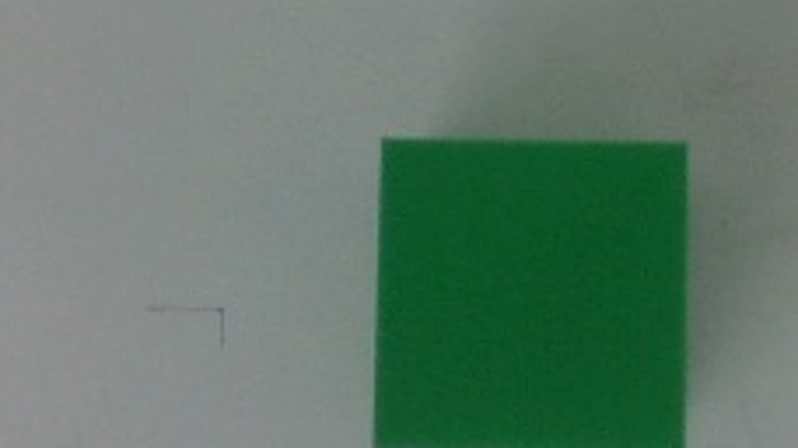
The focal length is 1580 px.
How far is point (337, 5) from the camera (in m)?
0.306
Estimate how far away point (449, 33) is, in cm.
30.4
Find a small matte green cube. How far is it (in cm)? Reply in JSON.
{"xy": [533, 344], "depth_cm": 24.7}
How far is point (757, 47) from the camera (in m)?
0.303
